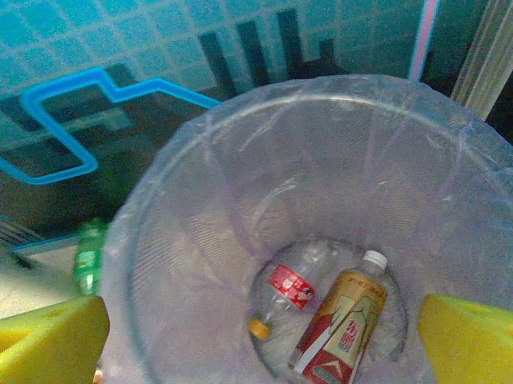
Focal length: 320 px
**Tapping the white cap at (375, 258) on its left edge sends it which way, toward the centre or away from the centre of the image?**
Away from the centre.

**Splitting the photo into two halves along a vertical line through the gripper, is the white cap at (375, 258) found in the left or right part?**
Right.

